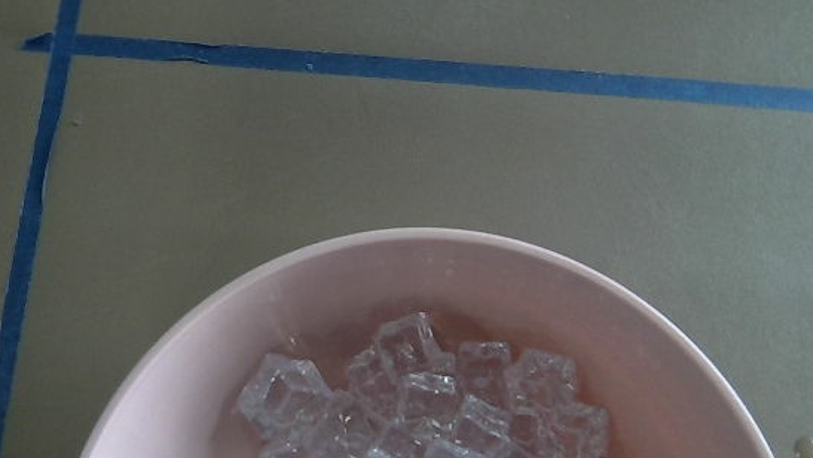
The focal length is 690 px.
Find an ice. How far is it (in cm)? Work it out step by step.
Pixel: (284, 397)
Endpoints: (254, 424), (314, 364)
Span in pixels = √((314 − 254)² + (424 − 364)²) = 85 px
Actual span ≈ 3.0 cm
Depth = focal length × actual span ÷ span in pixels = 690 × 3.0 ÷ 85 = 24.4 cm
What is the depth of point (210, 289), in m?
0.296
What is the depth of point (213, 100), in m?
0.308
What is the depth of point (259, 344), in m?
0.241
